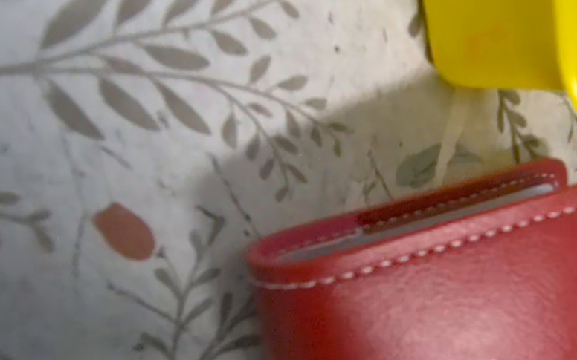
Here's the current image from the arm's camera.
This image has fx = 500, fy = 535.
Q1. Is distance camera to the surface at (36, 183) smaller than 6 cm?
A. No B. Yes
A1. A

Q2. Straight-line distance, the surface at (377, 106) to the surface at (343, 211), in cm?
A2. 2.1 cm.

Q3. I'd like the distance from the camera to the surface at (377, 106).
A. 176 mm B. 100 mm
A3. B

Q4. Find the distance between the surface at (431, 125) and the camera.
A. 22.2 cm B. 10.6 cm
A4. B

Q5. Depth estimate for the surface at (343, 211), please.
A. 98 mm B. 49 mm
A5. A

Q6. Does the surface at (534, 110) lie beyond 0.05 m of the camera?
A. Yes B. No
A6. A

